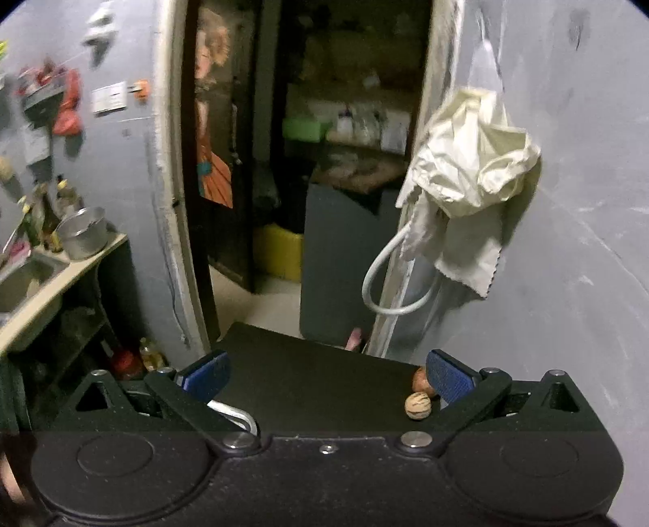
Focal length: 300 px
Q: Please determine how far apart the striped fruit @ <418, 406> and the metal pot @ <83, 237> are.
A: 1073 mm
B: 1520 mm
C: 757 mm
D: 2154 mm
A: A
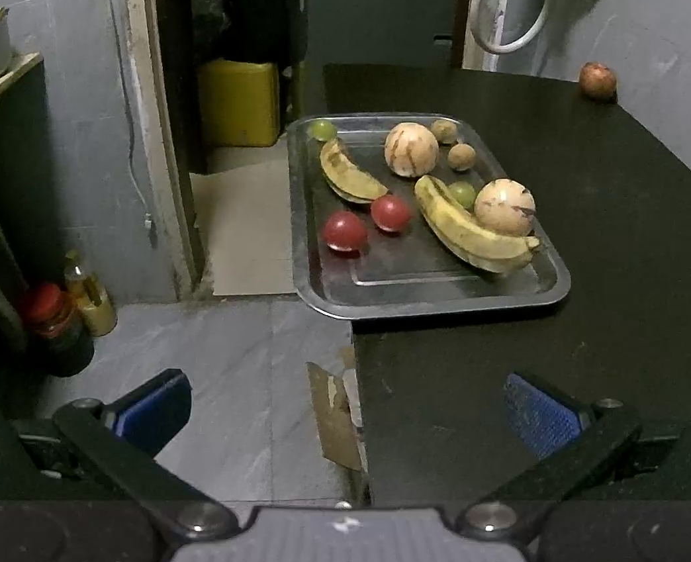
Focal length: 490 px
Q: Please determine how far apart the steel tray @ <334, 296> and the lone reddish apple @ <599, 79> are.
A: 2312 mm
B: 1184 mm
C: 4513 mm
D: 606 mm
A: D
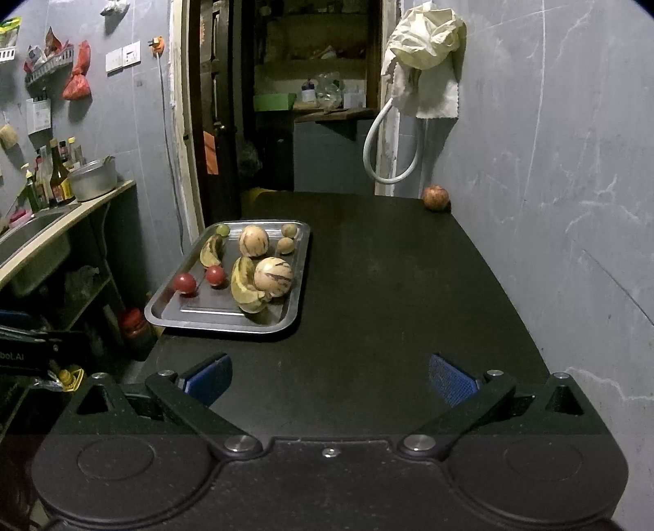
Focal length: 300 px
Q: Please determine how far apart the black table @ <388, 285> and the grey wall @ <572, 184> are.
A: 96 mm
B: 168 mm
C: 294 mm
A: C
